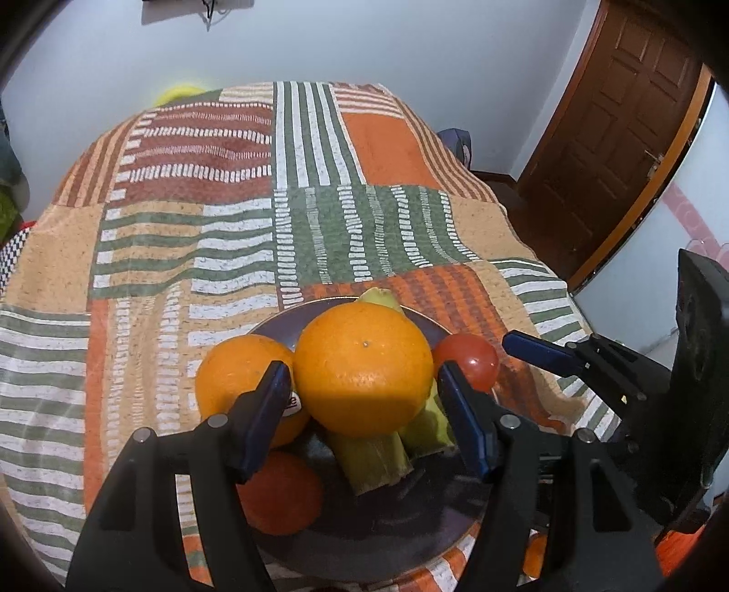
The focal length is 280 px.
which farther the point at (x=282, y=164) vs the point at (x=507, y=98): The point at (x=507, y=98)
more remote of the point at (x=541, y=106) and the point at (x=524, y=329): The point at (x=541, y=106)
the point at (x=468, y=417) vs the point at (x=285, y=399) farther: The point at (x=285, y=399)
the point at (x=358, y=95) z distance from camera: 16.3 inches
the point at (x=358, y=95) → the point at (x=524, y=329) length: 18.2 inches
